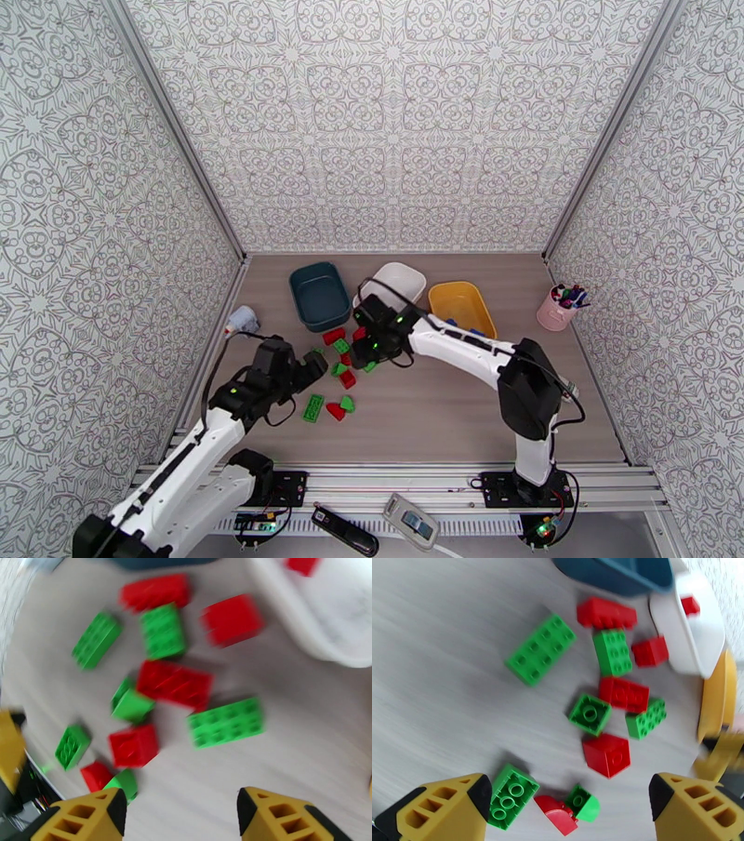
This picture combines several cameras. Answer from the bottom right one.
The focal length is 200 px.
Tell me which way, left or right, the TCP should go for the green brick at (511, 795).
Left.
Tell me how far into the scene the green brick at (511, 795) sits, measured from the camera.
About 15.4 cm.
